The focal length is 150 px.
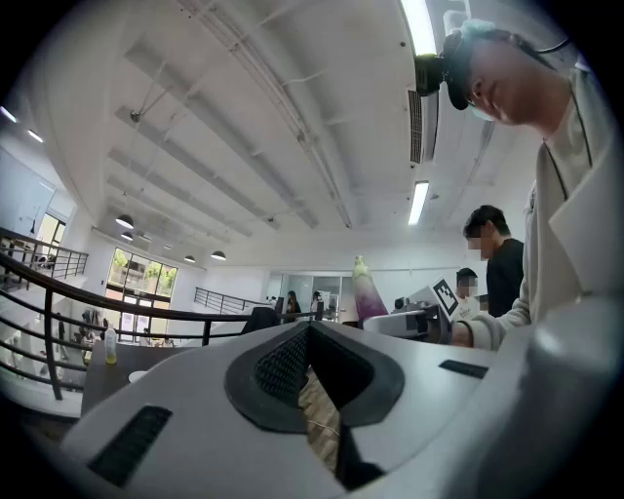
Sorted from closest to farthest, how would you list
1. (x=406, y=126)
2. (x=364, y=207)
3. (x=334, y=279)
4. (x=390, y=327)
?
(x=390, y=327) < (x=406, y=126) < (x=364, y=207) < (x=334, y=279)

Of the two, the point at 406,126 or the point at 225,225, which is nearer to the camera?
the point at 406,126

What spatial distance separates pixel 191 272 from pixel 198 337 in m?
7.068

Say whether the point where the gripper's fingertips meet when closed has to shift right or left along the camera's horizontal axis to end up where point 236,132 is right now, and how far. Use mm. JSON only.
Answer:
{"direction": "left", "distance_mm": 1186}

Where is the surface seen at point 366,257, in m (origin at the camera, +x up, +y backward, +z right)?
(-0.226, -3.655, 1.483)

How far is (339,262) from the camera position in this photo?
3.967 m

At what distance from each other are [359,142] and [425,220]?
8.280 feet

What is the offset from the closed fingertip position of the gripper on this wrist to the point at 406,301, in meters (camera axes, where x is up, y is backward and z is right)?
(-0.037, -0.109, 0.159)

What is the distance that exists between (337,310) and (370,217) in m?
3.432

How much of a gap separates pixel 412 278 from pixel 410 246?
79.2 cm

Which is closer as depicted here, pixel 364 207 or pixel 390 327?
pixel 390 327

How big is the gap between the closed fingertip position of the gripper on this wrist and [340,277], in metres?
5.544

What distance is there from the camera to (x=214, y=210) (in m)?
4.319

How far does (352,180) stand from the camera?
8.574 ft

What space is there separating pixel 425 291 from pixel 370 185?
2.960 m

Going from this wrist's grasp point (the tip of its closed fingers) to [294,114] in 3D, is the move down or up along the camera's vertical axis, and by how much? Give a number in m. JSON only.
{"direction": "up", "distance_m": 1.653}

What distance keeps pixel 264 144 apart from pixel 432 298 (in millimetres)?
2849

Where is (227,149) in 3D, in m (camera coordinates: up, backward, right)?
(1.874, -2.257, -1.518)

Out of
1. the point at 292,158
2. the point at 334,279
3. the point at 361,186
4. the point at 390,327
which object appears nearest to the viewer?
the point at 390,327

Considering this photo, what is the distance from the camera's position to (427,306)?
16.9cm

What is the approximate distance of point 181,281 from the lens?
578.5cm

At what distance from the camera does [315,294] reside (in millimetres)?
5493

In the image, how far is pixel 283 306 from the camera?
4.529 meters

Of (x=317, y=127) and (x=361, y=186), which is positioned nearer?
(x=317, y=127)

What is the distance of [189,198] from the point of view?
11.862 feet

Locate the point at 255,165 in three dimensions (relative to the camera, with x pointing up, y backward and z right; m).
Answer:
(1.566, -2.446, -0.979)

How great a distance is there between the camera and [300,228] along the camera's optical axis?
484.1 cm
